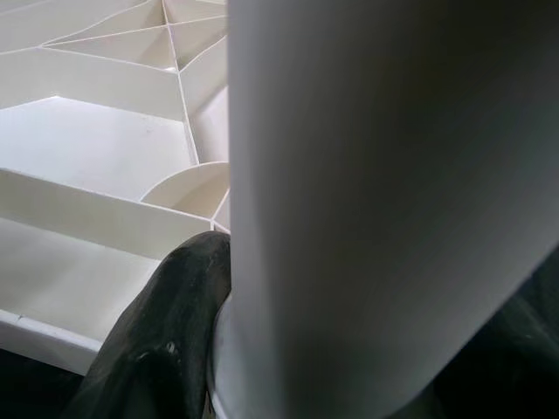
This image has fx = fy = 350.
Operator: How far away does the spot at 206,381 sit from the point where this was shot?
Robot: Roughly 6.3 cm
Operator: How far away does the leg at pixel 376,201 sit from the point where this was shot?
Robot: Roughly 5.0 cm
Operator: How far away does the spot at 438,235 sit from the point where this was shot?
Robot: Roughly 5.2 cm
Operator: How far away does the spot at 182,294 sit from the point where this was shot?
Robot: Roughly 6.2 cm
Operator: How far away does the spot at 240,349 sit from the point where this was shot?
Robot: Roughly 6.3 cm
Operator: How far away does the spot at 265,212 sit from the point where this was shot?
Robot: Roughly 5.6 cm
